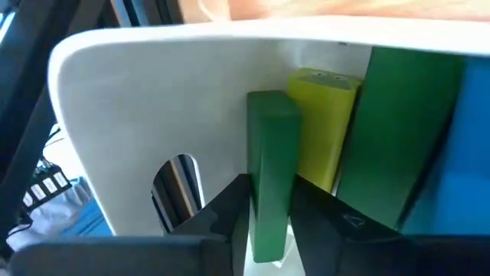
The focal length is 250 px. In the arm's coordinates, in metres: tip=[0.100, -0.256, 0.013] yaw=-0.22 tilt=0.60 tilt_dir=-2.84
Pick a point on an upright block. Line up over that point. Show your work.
Upright block: at (269, 180)
Going straight down, the gripper lands at: (270, 183)
Offset right in the picture ≈ 0.005 m
Offset up in the picture ≈ 0.015 m
Picture right, in the arm's axes = (cos(yaw), sin(yaw)) = (cos(-0.22), sin(-0.22)) = (0.976, -0.218)
Picture up, in the arm's axes = (-sin(yaw), cos(yaw)) = (0.218, 0.976)
Move = offset right × picture right + offset up × picture up = 0.005 × (0.976, -0.218) + 0.015 × (0.218, 0.976) = (0.008, 0.014) m
Target = tip + move = (0.100, -0.256) + (0.008, 0.014) = (0.108, -0.242) m
Length of the move = √(0.008² + 0.014²) = 0.016 m
Lined up to begin with (within 0.02 m)? 0.016 < 0.02, so yes
